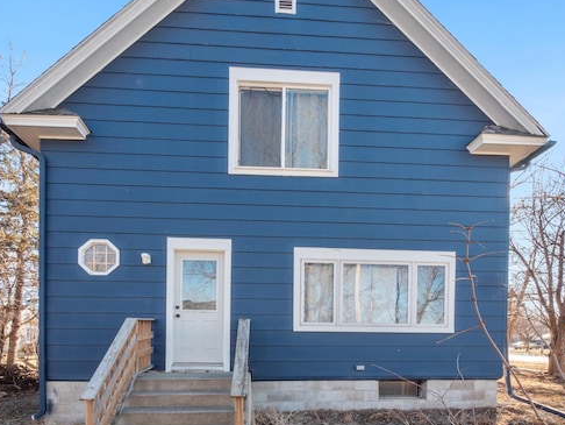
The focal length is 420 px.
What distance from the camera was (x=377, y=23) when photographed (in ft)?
20.8

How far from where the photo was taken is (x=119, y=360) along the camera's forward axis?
4.54 meters

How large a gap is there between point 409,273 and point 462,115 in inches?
97.0

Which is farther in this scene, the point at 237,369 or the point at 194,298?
the point at 194,298

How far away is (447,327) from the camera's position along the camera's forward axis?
612 centimetres

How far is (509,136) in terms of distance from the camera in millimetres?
6129

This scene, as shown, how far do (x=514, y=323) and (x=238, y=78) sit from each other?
880 centimetres

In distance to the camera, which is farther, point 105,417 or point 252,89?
point 252,89

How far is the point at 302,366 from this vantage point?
19.1 ft

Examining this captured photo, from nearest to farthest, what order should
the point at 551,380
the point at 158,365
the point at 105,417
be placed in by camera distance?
the point at 105,417
the point at 158,365
the point at 551,380

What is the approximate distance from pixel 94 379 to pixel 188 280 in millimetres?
2030

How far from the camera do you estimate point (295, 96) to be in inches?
246

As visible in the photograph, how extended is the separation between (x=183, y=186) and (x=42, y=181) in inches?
73.2

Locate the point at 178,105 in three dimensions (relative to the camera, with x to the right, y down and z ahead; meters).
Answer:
(-1.47, -1.50, 5.91)

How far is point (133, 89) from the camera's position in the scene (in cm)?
586

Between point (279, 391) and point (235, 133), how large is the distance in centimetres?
369

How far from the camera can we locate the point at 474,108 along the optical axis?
646 cm

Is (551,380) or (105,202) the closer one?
(105,202)

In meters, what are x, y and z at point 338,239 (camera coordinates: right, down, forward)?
(0.80, 0.39, 6.03)

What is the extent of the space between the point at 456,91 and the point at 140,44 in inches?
182

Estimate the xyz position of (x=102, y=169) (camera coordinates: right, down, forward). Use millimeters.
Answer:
(-2478, -589, 5695)

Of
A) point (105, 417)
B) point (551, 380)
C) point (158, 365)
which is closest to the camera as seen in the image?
point (105, 417)

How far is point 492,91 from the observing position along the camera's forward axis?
6.28 meters
